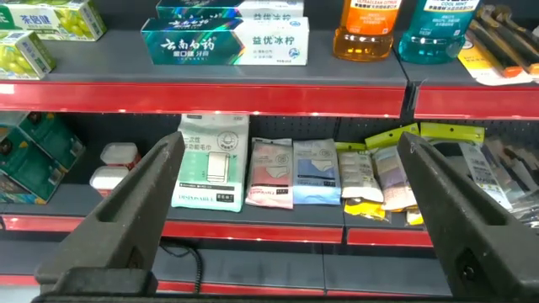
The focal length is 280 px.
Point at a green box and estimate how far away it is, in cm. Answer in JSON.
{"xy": [27, 61], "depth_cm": 34.7}
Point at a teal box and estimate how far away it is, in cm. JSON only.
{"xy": [32, 175], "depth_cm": 68.6}
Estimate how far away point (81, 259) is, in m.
0.066
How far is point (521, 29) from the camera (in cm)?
40.7
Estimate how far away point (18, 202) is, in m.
0.733
